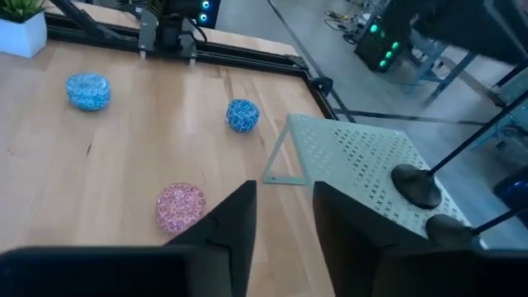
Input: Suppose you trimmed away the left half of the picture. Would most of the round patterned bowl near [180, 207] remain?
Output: no
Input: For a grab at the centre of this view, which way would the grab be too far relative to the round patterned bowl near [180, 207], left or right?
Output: right
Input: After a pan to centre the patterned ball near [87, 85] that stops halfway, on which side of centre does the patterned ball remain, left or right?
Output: left
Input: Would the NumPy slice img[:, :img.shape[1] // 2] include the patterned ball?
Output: yes
